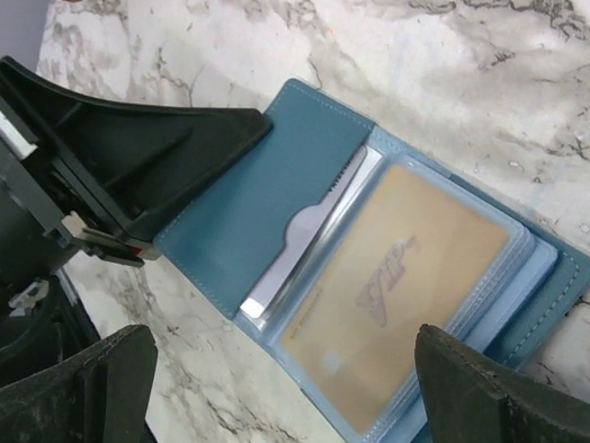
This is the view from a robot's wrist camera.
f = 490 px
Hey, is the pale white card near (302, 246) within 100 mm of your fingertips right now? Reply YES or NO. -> YES
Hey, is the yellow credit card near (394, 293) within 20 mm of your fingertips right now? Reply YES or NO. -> NO
